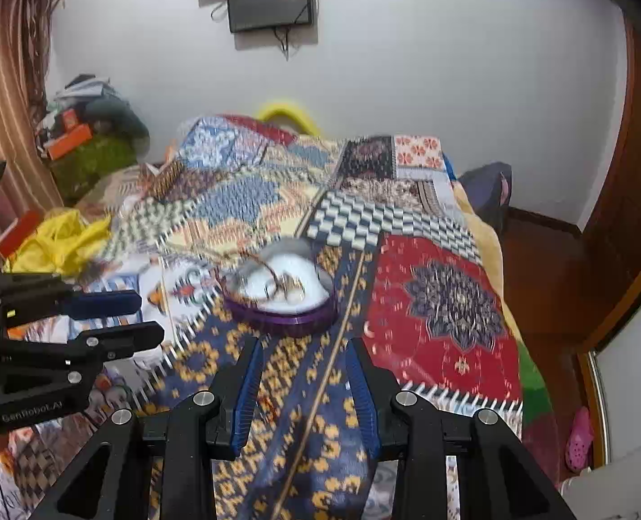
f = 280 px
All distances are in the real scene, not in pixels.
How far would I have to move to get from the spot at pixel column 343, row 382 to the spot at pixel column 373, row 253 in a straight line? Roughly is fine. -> 157mm
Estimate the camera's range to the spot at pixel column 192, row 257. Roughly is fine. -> 299mm
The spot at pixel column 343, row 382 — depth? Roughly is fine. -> 194mm
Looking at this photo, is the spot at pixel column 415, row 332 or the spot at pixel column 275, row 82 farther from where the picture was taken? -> The spot at pixel column 275, row 82
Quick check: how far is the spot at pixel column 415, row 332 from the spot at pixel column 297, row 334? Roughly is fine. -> 102mm
